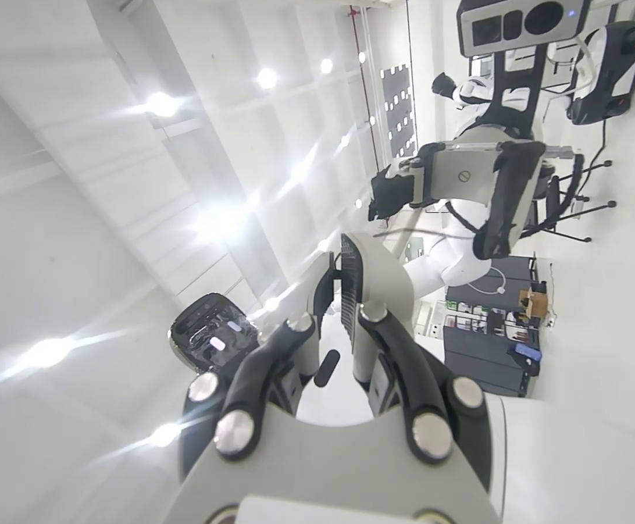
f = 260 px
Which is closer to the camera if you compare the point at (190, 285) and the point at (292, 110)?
The point at (190, 285)

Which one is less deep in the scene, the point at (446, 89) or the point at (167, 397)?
The point at (446, 89)

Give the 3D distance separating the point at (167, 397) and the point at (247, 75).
About 5.5m

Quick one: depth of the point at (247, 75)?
About 4.5m

